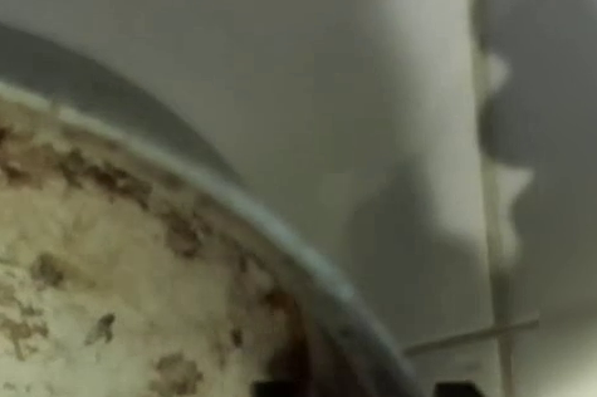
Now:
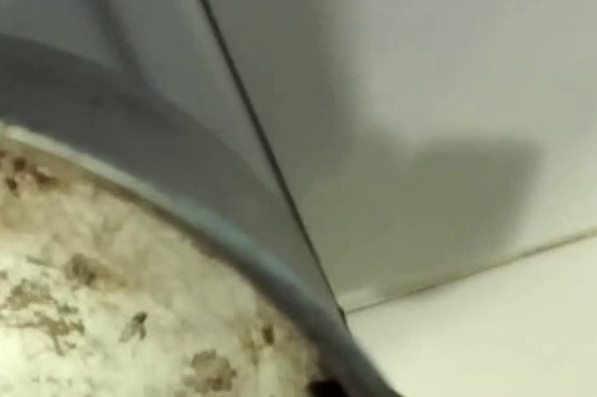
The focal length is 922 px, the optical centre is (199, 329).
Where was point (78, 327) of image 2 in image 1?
moved
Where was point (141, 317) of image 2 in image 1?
moved
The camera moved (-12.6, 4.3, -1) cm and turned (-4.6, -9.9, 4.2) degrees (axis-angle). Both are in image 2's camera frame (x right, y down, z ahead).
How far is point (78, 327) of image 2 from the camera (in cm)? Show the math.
In image 1: it moved, so can't triangulate
Estimated depth ≈ 16.8 cm
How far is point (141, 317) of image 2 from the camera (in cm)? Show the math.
In image 1: it moved, so can't triangulate
Estimated depth ≈ 16.6 cm
